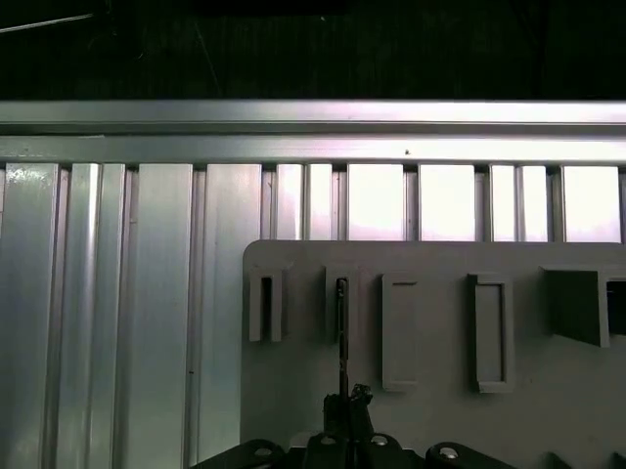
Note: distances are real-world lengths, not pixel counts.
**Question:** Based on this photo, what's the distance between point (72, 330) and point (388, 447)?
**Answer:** 18.6 centimeters

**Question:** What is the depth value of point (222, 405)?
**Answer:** 20.4 centimeters

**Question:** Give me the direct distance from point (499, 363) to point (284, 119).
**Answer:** 16.9 centimeters

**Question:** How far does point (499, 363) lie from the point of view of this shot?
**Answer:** 19.0 centimeters

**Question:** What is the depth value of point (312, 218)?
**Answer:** 21.3 centimeters

